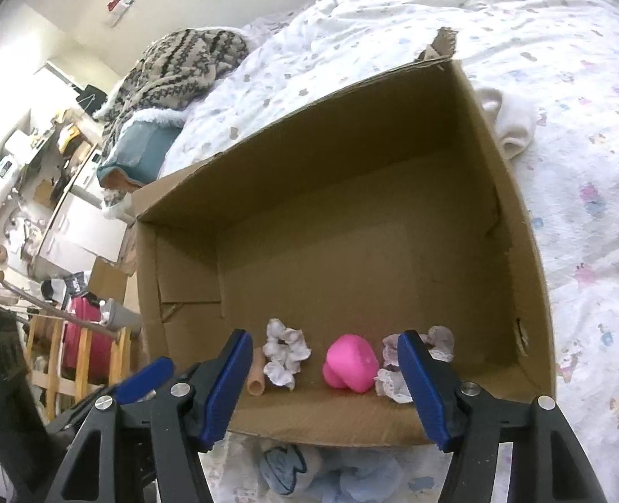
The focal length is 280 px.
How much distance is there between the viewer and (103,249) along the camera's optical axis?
2.125 metres

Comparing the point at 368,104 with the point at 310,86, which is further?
the point at 310,86

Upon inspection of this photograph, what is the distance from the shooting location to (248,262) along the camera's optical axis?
0.286 m

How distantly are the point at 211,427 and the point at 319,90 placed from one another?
1.766 ft

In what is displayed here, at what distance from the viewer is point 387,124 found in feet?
0.535

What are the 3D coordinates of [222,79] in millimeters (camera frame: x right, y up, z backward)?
(-283, 548, -729)

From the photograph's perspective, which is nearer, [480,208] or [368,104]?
[368,104]

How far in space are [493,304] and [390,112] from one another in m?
0.152

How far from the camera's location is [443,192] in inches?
7.74

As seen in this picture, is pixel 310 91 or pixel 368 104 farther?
pixel 310 91

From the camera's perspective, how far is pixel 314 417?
157 millimetres

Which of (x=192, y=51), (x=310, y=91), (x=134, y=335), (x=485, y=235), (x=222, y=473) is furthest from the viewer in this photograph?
(x=134, y=335)

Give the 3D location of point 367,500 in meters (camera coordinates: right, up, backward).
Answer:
(0.035, -0.164, -0.124)

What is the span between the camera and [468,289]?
0.180 m

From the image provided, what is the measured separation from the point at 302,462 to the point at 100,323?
5.633 feet

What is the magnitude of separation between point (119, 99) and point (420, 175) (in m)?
1.292

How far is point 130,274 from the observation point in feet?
6.398

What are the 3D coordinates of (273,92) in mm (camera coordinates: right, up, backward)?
(-93, 387, -589)

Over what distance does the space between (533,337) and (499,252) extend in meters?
0.070

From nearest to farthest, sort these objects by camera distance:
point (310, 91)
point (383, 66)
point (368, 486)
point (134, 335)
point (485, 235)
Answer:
point (368, 486), point (485, 235), point (383, 66), point (310, 91), point (134, 335)

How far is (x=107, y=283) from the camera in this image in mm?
1761

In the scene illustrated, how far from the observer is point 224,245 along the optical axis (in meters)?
0.306

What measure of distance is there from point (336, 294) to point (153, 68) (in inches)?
34.79
